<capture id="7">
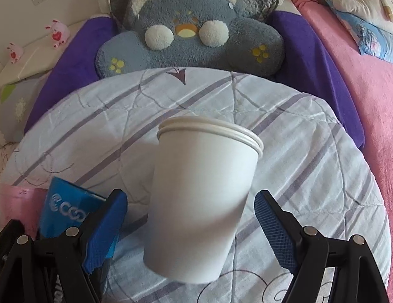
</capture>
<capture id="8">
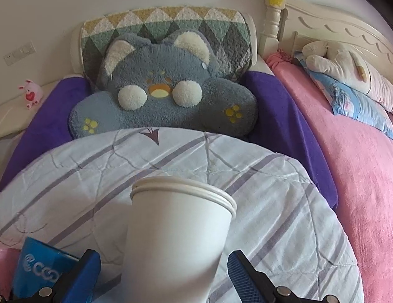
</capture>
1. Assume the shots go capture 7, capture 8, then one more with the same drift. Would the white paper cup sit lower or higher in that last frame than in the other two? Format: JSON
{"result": "lower"}
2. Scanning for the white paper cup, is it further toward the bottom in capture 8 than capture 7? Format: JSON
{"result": "yes"}
